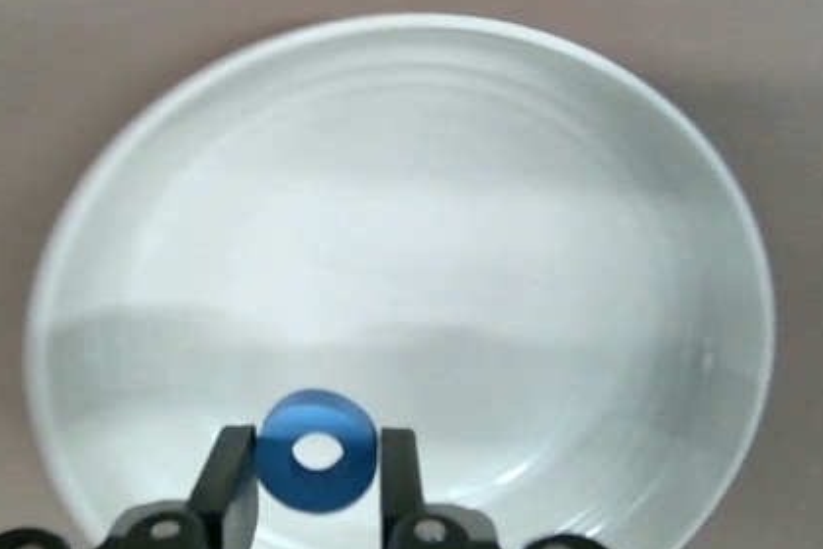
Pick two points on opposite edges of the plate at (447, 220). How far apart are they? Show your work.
Real span ≈ 18.8 cm
Opposite edges: (41, 262), (770, 306)
Span in the image = √((770 − 41)² + (306 − 262)²) = 730 px
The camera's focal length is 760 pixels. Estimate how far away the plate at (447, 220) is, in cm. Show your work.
Depth = focal length × real span ÷ span in the image = 760 × 18.8 ÷ 730 = 19.6 cm
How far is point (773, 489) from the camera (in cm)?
25.0
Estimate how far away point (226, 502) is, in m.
0.13
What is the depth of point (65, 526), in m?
0.24
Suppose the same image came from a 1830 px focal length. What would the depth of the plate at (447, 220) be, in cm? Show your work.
Depth = focal length × real span ÷ span in the image = 1830 × 18.8 ÷ 730 = 47.1 cm
